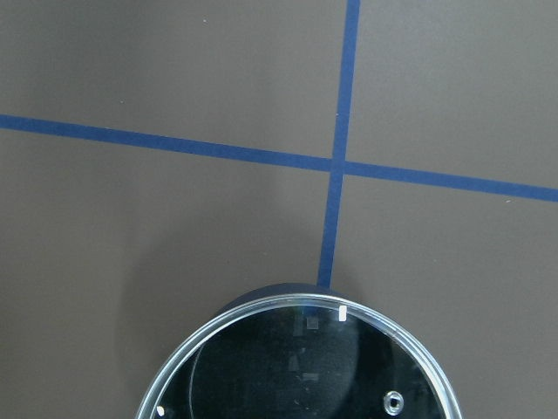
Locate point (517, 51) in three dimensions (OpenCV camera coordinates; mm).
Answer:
(184, -123, 311)

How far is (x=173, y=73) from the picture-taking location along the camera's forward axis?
0.299 m

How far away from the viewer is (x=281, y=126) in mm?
302

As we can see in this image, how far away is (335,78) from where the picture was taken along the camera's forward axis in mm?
304

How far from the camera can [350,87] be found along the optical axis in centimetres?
30.5

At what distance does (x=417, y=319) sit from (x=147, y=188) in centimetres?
22.2

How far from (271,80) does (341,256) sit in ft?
0.462

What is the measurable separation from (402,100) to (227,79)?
0.133 meters

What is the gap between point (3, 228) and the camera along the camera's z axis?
0.291 metres

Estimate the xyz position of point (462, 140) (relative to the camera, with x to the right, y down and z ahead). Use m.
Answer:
(0.139, -0.053, 0.307)

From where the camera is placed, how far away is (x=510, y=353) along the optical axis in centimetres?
30.5

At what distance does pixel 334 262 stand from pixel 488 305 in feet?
0.400

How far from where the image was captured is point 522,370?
305mm

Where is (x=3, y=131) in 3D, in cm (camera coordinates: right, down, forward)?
(-20.0, -5.8, 29.3)

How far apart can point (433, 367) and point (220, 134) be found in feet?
0.676

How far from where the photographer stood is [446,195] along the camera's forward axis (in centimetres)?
30.6

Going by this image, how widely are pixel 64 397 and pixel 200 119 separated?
224 mm

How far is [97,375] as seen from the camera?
0.292 m
